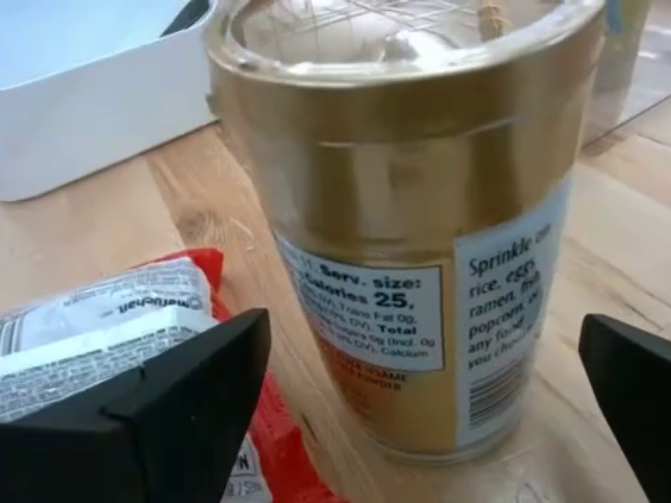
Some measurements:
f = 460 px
> Suppose something hits the red ramen packet @ <148, 308> on the side next to the gold can @ <400, 105>. Does the red ramen packet @ <148, 308> move right or left in the image?
Left
> Which object has less sideways clearance from the picture's left border, the red ramen packet @ <148, 308> or the gold can @ <400, 105>?
The red ramen packet
> Would the gold can @ <400, 105> lead if the red ramen packet @ <148, 308> and the gold can @ <400, 105> got reeled in toward the camera together?
Yes
> Adding atmospheric haze in post, where far objects fade toward gray, which of the red ramen packet @ <148, 308> or the gold can @ <400, 105> would fade more toward gray?
The red ramen packet
> If the photo were rotated 90 degrees clockwise, which would be further left: the gold can @ <400, 105> or the red ramen packet @ <148, 308>?
The red ramen packet
